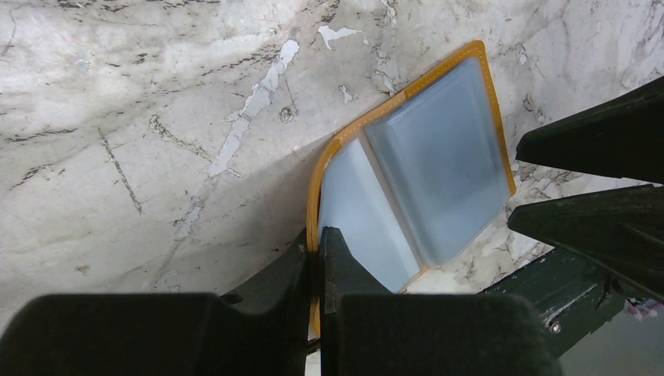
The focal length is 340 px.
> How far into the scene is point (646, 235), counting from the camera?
Roughly 0.118m from the viewpoint.
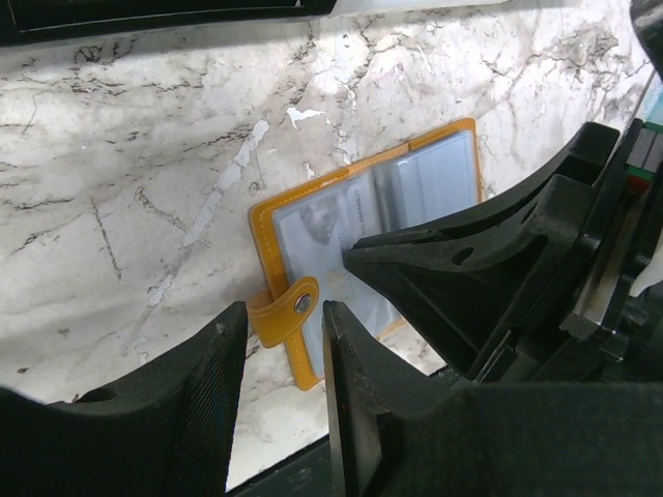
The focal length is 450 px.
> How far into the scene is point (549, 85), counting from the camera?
Roughly 0.328m from the viewpoint.
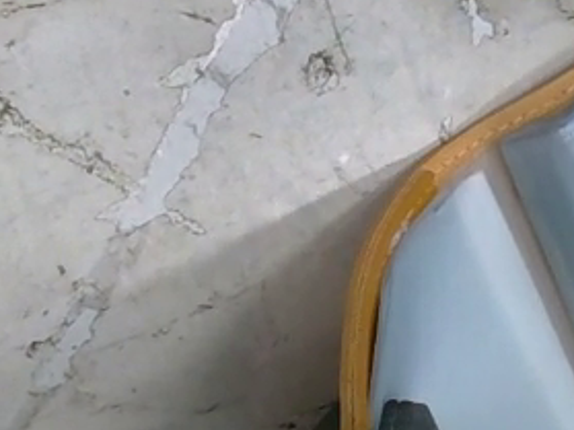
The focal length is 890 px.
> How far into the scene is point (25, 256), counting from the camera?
Roughly 0.136m from the viewpoint.
